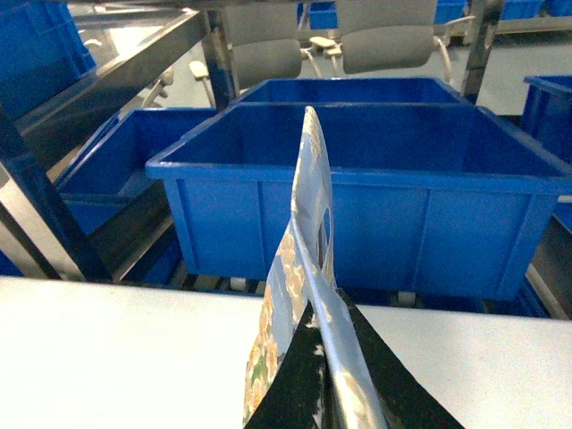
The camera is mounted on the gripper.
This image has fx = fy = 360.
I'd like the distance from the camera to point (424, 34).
approximately 138.4cm

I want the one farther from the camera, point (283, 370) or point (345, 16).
point (345, 16)

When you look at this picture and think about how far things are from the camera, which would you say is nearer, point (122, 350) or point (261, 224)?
point (122, 350)

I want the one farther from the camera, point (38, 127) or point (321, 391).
point (38, 127)

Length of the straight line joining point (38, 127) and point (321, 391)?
approximately 53.3cm

